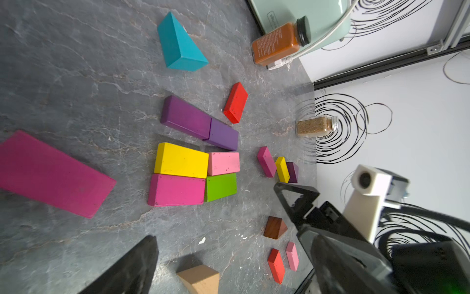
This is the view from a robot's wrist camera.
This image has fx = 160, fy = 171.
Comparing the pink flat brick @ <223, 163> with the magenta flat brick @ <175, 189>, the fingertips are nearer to the magenta flat brick.
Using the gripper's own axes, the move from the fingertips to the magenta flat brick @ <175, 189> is 0.060m left, 0.025m down and 0.073m forward.
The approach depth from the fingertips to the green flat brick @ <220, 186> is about 0.116m.
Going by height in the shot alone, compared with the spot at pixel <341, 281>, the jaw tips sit higher.
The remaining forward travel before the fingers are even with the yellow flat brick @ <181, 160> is 0.093m.
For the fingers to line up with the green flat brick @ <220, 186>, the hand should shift 0.017m left.
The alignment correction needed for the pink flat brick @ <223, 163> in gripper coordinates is 0.013m left and 0.034m down.
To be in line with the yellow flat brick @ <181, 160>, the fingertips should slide 0.056m left.
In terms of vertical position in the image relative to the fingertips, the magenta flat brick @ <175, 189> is further up.
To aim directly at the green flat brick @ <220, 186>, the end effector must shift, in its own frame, down.
